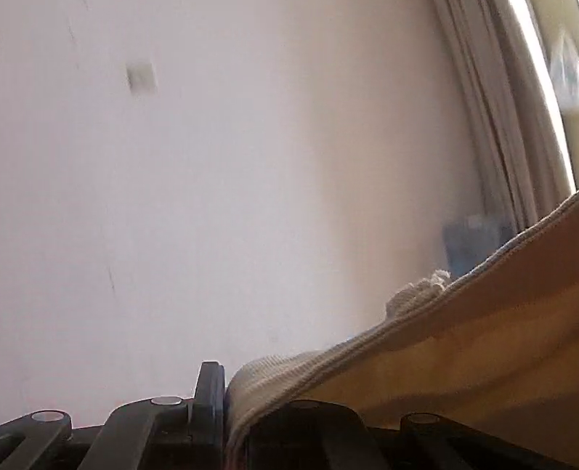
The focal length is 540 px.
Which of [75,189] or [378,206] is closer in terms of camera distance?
[75,189]

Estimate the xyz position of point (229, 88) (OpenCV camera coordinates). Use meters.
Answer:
(-0.198, -0.496, 1.803)

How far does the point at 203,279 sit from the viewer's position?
176.7 centimetres

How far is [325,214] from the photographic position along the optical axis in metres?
1.892

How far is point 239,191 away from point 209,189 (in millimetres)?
100

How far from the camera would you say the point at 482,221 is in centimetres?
181.8

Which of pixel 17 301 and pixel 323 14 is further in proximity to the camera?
pixel 323 14

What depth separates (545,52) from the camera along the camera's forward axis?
1.901 m

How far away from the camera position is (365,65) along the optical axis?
194.6 cm

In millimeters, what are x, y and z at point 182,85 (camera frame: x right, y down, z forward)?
(-350, -504, 1759)

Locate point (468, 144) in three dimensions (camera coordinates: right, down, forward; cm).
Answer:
(71.2, -35.5, 206.0)

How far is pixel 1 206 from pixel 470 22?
1.739m

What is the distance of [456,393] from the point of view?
0.121 m

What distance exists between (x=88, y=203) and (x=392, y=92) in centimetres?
115.7

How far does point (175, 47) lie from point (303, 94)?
1.547 ft

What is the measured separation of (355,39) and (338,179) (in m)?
0.536

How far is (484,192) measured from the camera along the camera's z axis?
201.5 cm

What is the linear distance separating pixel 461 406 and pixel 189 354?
170.3cm

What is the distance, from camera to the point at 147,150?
1.721 metres

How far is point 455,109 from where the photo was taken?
2.046m
